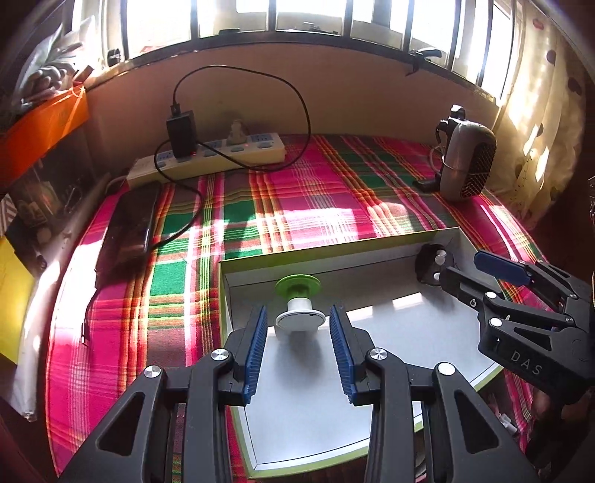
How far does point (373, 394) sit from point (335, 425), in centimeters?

Somewhere around 8.7 cm.

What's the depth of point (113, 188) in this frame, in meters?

Depth: 0.296 m.

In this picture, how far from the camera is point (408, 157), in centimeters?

39.6 cm, roughly.

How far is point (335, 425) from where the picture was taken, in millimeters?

120 mm from the camera.

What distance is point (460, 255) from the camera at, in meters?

Approximately 0.207 m.

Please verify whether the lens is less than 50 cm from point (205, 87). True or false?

true

